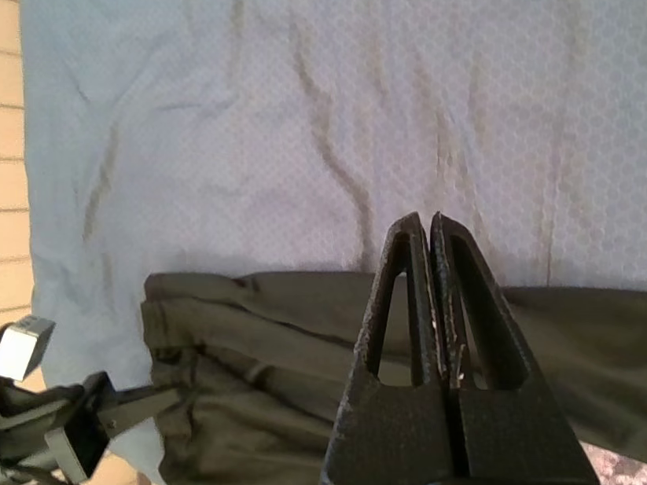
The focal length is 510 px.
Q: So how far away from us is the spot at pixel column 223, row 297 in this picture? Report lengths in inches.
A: 17.2 in
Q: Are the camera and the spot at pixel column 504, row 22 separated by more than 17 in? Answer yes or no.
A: no
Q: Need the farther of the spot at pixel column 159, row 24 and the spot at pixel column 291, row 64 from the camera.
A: the spot at pixel column 159, row 24
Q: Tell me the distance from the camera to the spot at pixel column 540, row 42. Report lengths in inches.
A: 10.6 in
